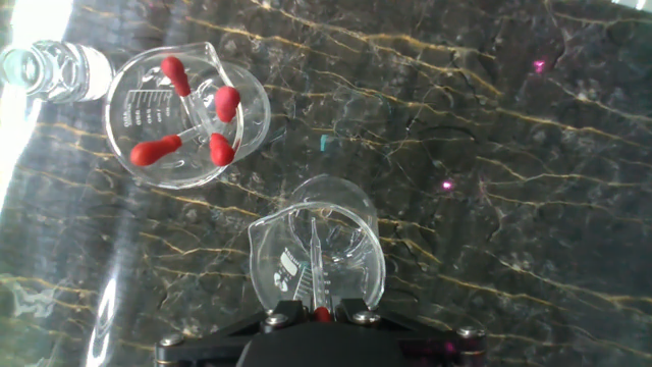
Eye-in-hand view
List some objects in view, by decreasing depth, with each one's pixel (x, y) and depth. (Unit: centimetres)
clear glass beaker: [323, 249], 39.3 cm
clear glass bottle: [54, 71], 31.8 cm
clear glass beaker: [142, 104], 30.5 cm

